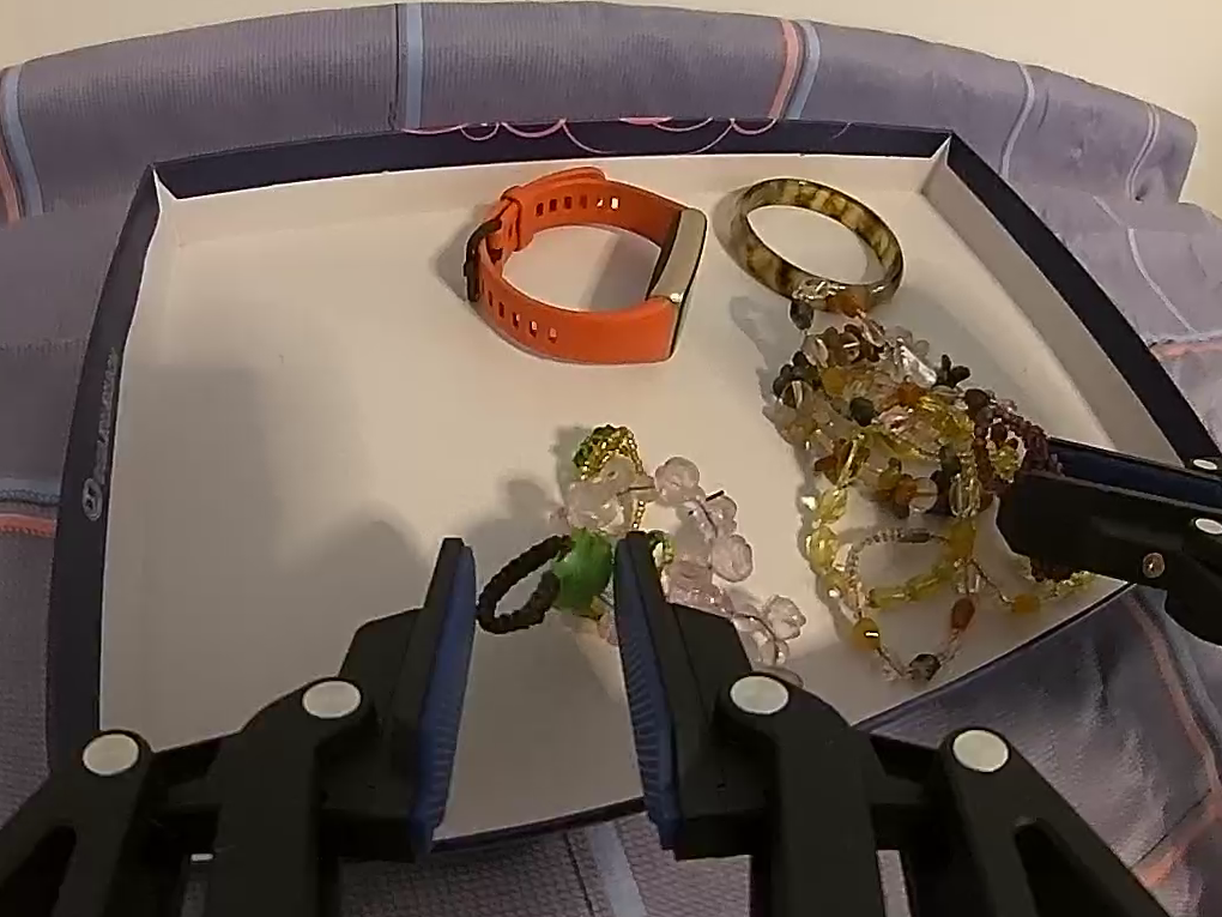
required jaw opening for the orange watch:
6 cm
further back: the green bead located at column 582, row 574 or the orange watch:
The orange watch
